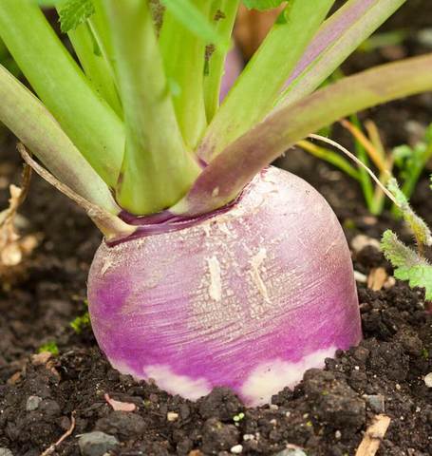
Operator: So how far is the dry plant stem at (90, 208) from point (163, 91)? A rough figure will do.
Robot: About 49 millimetres.
Operator: Out of point (163, 91) and point (33, 384), which is closer in?
Robot: Point (163, 91).
Operator: distance camera the dry plant stem at (90, 208)
A rough figure will do.
Robot: About 385 millimetres.
